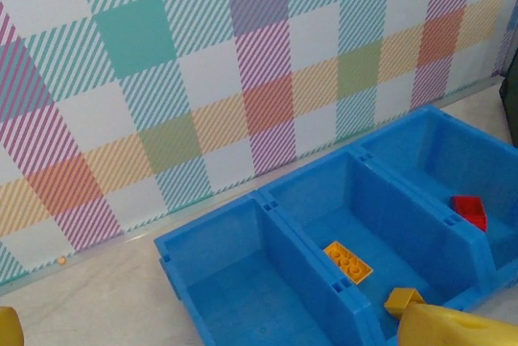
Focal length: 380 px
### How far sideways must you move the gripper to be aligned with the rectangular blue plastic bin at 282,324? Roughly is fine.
Right: 98 mm

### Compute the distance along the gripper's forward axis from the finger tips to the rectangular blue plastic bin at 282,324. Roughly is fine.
285 mm

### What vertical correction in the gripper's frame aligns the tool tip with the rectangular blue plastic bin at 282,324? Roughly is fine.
Down: 299 mm

